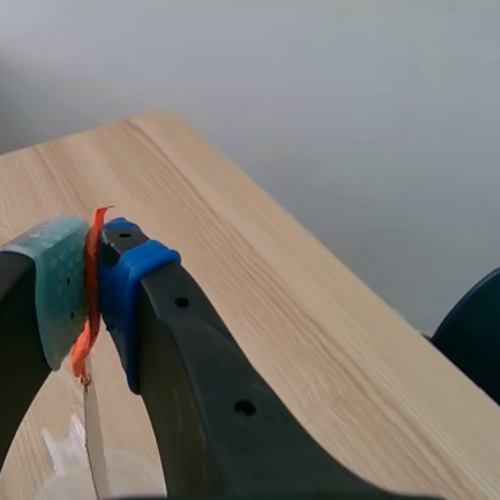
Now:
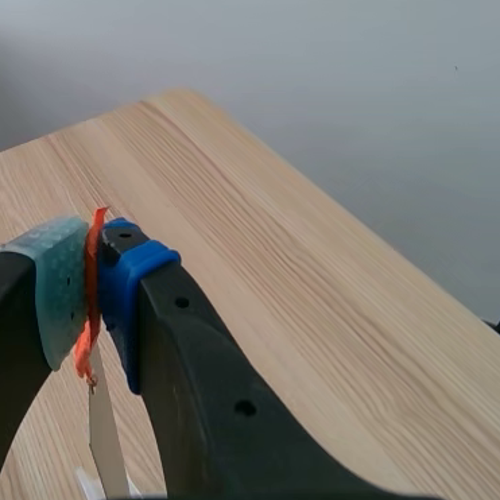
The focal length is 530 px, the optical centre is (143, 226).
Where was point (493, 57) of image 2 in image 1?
[450, 100]
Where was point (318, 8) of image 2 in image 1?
[294, 46]
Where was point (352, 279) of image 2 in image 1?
[303, 288]
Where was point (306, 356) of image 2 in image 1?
[257, 352]
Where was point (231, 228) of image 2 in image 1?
[198, 237]
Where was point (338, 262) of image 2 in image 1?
[293, 272]
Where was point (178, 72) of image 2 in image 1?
[163, 96]
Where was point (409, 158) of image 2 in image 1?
[373, 189]
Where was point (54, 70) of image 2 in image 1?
[46, 88]
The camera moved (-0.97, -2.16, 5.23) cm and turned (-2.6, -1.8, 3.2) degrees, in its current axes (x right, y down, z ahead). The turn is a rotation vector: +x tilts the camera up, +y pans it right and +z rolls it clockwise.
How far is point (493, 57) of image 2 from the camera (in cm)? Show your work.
Same point in image 1: (450, 100)
Lens distortion: too large to triangulate
Depth ≈ 83.6 cm
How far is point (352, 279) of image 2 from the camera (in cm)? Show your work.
Same point in image 1: (303, 288)
Lens distortion: small
Corrected for the turn = (303, 288) rotated by (2.6, 1.8, -3.2) degrees = (323, 255)
Shift in x = 323 - 352 = -29 px
Pixels from centre = 323 - 143 = 180 px
Depth = (focal length · move right - pixels from centre · move ahead) / shift = (530 · (-0.97) - 180 · 5.23) / (-29) = (-514.1 - 941.4) / (-29) = -1455.5 / (-29) = 50.2 cm
